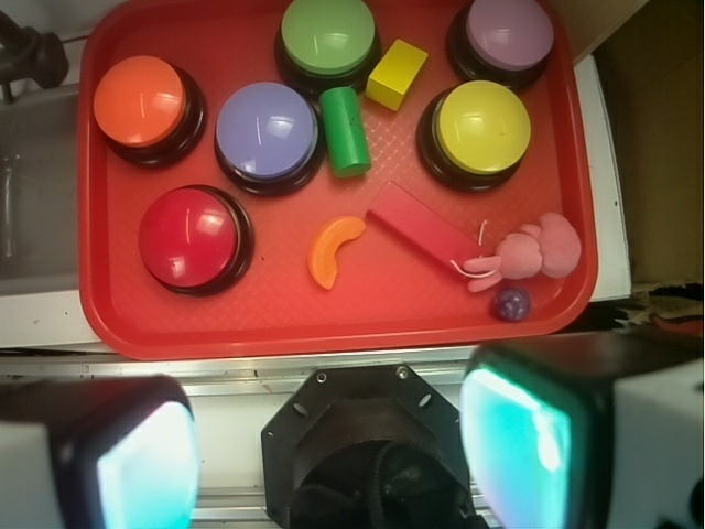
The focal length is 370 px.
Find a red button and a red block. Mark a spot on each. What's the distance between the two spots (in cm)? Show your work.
Red button: pixel (193, 237), depth: about 25.5 cm
Red block: pixel (423, 230), depth: about 27.9 cm
Difference in the image plane: about 16.8 cm
Depth difference = 27.9 - 25.5 = 2.4 cm
Distance = sqrt(difference in the image plane^2 + depth difference^2) = sqrt(16.8^2 + 2.4^2) = 17.0 cm
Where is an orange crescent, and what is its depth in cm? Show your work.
Location: (323, 247)
Opposite edges: (314, 280), (350, 216)
Apparent size = sqrt((350 - 314)^2 + (280 - 216)^2) = 73 px
True size: about 5.6 cm
Distance = focal length * true size / apparent size = 370 * 5.6 / 73 = 28.4 cm
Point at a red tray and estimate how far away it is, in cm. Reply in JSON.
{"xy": [110, 319], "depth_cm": 27.5}
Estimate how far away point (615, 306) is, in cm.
30.7
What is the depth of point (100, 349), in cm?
28.6
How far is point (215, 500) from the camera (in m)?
0.276
